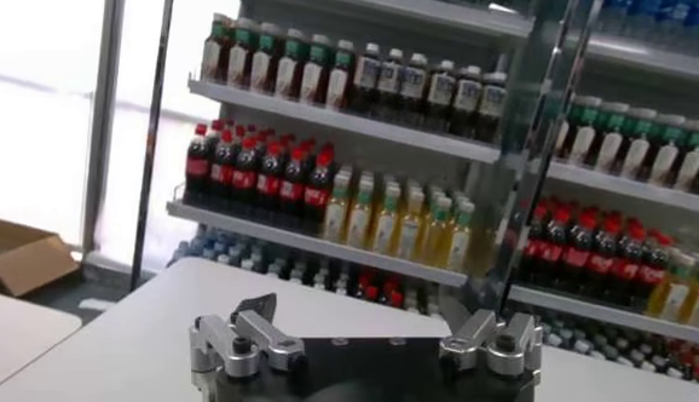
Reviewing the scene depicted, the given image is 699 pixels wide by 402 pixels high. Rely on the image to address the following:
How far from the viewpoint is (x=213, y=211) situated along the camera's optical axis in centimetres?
113.6

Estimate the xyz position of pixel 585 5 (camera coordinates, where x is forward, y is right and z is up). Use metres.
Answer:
(0.915, 0.534, 0.440)

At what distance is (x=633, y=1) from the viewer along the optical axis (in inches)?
38.60

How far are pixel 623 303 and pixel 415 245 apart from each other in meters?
0.615

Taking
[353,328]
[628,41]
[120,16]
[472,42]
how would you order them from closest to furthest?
[353,328], [628,41], [472,42], [120,16]

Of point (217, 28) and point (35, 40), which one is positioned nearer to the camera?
point (217, 28)

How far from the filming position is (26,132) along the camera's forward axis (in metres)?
1.843

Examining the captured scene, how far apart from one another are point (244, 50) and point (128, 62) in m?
0.952

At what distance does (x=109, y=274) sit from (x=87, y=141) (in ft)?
2.185

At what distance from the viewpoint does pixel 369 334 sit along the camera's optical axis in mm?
569

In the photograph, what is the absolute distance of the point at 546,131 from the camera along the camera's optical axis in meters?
0.961

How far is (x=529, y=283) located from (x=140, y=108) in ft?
5.626

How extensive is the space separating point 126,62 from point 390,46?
47.34 inches

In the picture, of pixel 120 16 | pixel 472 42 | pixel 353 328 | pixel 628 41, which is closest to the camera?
pixel 353 328

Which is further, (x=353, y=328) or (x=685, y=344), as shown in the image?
(x=685, y=344)

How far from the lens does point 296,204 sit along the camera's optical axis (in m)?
1.137

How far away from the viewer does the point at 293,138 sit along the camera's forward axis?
52.80 inches

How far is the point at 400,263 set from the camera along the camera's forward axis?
3.663 ft

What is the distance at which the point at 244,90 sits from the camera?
112.1 cm

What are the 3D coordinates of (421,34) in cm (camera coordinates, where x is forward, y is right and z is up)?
(127.7, 22.8, 52.7)

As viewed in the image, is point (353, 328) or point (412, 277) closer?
point (353, 328)

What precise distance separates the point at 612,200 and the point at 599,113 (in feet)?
1.368

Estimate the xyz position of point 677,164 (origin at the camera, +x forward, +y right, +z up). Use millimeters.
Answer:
(1114, 899, 100)
